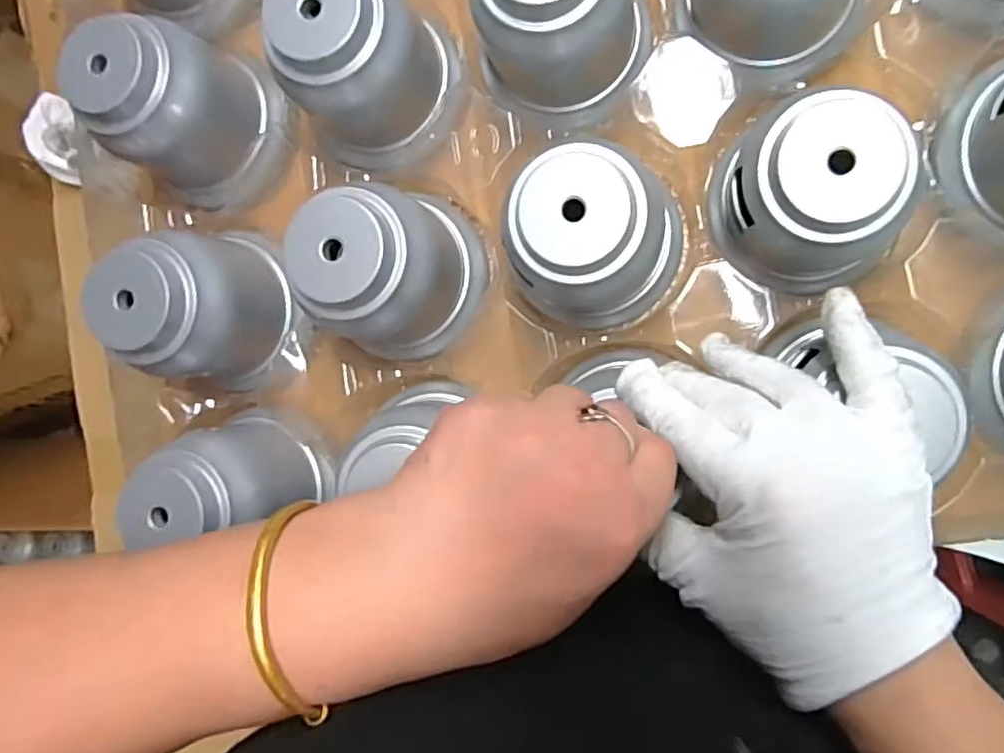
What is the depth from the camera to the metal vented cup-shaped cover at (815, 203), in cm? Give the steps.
Edges: (708, 190), (918, 190)
Physical size parallel to the image plane ≈ 9.2 cm
Size in pixels = 918 − 708 = 210 px
Focal length ≈ 650 px
Depth = focal length × physical size ÷ size in pixels = 650 × 9.2 ÷ 210 = 28.5 cm
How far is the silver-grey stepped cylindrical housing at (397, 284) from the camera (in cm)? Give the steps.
Edges: (284, 270), (488, 272)
Physical size parallel to the image plane ≈ 10.0 cm
Size in pixels = √((488 − 284)² + (272 − 270)²) = 204 px
Depth = focal length × physical size ÷ size in pixels = 650 × 10.0 ÷ 204 = 31.9 cm
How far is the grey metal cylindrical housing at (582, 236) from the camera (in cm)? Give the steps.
Edges: (592, 141), (592, 331)
Physical size parallel to the image plane ≈ 8.9 cm
Size in pixels = 331 − 141 = 190 px
Depth = focal length × physical size ÷ size in pixels = 650 × 8.9 ÷ 190 = 30.4 cm
